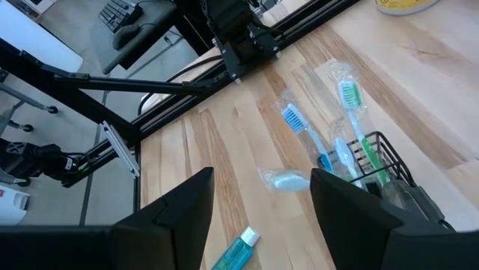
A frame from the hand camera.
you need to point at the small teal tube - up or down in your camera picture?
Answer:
down
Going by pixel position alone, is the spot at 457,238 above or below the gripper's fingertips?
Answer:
below
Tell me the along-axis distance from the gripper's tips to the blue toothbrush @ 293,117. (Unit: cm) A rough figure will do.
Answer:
14
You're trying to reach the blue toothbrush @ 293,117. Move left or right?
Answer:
right
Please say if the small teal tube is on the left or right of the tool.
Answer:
left
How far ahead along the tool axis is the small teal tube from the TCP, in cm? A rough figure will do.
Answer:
17
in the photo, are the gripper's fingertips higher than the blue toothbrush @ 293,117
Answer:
no
